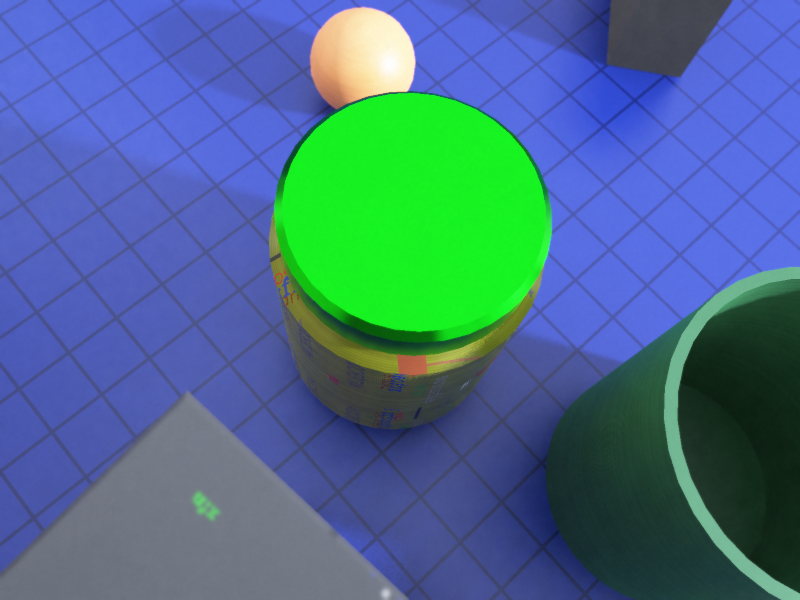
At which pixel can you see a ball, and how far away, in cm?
(361, 56), 26.7 cm

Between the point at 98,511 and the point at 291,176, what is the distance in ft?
0.349

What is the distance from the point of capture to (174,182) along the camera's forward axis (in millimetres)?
286

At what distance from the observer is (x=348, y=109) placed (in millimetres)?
185

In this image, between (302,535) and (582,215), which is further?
(582,215)

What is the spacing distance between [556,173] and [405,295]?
152 mm

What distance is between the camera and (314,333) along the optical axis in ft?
0.605

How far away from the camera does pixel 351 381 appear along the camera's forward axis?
202mm

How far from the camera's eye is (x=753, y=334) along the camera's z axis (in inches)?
8.50

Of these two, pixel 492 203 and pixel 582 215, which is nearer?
pixel 492 203

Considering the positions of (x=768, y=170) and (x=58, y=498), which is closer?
(x=58, y=498)

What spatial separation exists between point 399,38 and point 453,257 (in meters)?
0.132

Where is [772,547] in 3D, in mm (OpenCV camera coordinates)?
(119, 79, 241)

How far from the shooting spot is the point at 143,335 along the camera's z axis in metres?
0.265

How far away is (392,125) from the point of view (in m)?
0.184

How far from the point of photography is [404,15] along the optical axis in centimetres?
32.0

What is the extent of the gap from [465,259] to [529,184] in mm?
26

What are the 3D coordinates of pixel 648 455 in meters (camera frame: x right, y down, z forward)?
(0.057, 0.036, 0.171)
